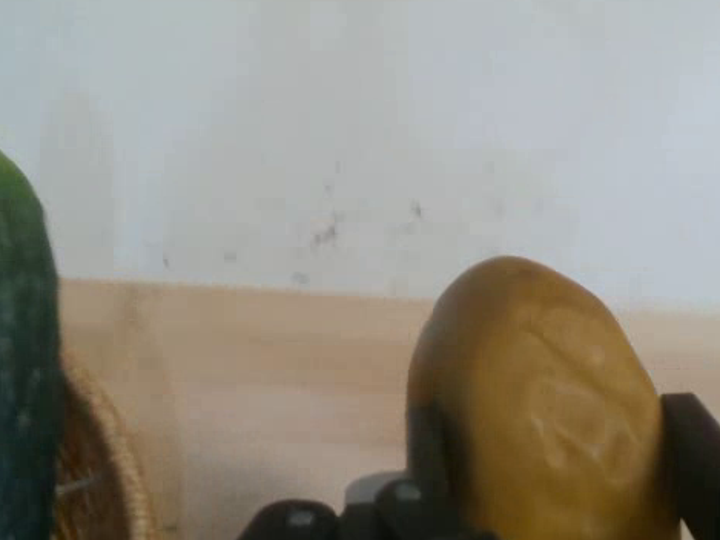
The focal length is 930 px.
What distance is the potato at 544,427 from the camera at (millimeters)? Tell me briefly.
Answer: 163 millimeters, roughly.
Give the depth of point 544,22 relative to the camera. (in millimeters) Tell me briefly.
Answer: I'd estimate 486 millimeters.
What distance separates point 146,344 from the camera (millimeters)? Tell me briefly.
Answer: Looks like 402 millimeters.
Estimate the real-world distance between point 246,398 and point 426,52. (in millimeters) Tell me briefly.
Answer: 200 millimeters or so.
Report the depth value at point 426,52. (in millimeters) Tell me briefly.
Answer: Around 474 millimeters.
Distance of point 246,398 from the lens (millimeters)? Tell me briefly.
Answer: Its depth is about 395 millimeters.
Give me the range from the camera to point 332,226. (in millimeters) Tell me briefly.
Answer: Estimated at 431 millimeters.
